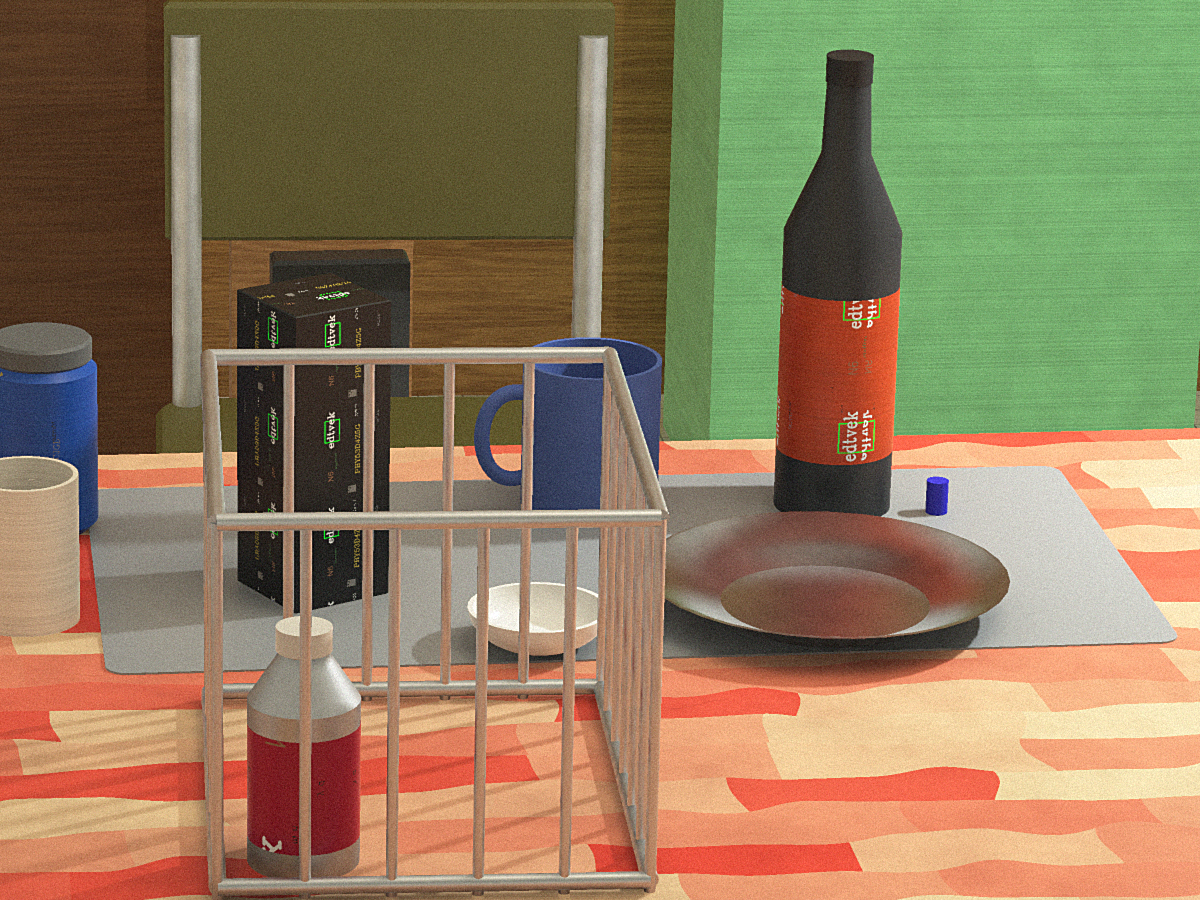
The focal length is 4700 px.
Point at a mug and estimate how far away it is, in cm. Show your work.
Location: (38, 546)
Edges: (39, 635), (40, 457)
Size in the image = √((40 - 39)² + (635 - 457)²) = 178 px
Real size ≈ 11.0 cm
Distance = focal length · real size / size in the image = 4700 · 11.0 / 178 = 290.4 cm
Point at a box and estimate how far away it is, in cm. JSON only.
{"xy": [316, 433], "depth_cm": 282.9}
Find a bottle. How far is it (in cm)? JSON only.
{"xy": [283, 760], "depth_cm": 246.5}
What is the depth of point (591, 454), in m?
3.00
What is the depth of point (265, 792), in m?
2.48
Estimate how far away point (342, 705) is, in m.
2.47
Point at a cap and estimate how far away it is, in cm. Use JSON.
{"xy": [937, 496], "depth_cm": 305.0}
